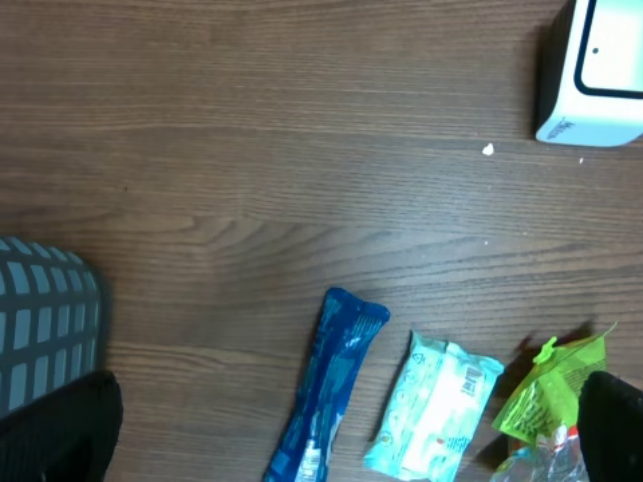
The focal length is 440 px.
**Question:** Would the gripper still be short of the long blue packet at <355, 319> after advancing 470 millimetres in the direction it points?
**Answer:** no

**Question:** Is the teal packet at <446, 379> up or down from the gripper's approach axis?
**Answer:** down

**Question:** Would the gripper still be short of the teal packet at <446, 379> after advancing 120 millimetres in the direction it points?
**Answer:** yes

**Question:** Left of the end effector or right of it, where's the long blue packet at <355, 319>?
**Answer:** right

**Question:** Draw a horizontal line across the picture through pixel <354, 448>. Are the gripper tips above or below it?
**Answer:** above

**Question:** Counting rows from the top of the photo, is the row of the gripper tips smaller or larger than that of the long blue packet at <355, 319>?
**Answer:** larger

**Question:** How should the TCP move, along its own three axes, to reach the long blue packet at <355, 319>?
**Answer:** right 10 millimetres / down 154 millimetres / forward 238 millimetres

